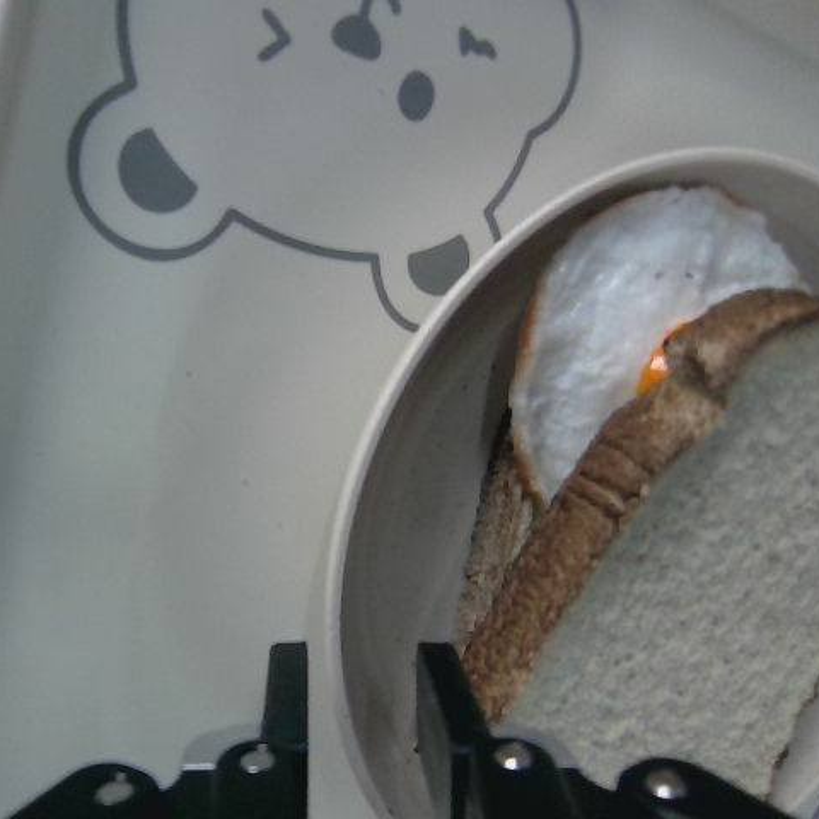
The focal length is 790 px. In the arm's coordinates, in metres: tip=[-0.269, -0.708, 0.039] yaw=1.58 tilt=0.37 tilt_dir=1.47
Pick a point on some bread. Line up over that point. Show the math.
Bread: pixel (633, 638)
Spot straight below the gripper: (295, 624)
Offset right in the image ≈ 0.067 m
Offset up in the image ≈ 0.001 m
Image right, in the arm's axes = (cos(yaw), sin(yaw)) = (cos(1.58), sin(1.58)) = (-0.009, 1.000)
Image up, in the arm's axes = (-sin(yaw), cos(yaw)) = (-1.000, -0.009)
Move = offset right · image right + offset up · image up = 0.067 · (-0.009, 1.000) + 0.001 · (-1.000, -0.009) = (-0.002, 0.067) m
Goal = tip + move = (-0.269, -0.708) + (-0.002, 0.067) = (-0.271, -0.641) m
Length of the move = √((-0.002)² + 0.067²) = 0.067 m
Lined up before the move (within 0.02 m)? 0.067 ≥ 0.02, so no
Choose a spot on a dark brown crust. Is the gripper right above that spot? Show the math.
Dark brown crust: pixel (673, 417)
Spot straight below the gripper: (295, 624)
Offset right in the image ≈ 0.060 m
Offset up in the image ≈ 0.055 m
Image right, in the arm's axes = (cos(yaw), sin(yaw)) = (cos(1.58), sin(1.58)) = (-0.009, 1.000)
Image up, in the arm's axes = (-sin(yaw), cos(yaw)) = (-1.000, -0.009)
Move = offset right · image right + offset up · image up = 0.060 · (-0.009, 1.000) + 0.055 · (-1.000, -0.009) = (-0.056, 0.060) m
Goal = tip + move = (-0.269, -0.708) + (-0.056, 0.060) = (-0.325, -0.648) m
Length of the move = √((-0.056)² + 0.060²) = 0.082 m
Lined up (within 0.02 m)? 0.082 ≥ 0.02, so no
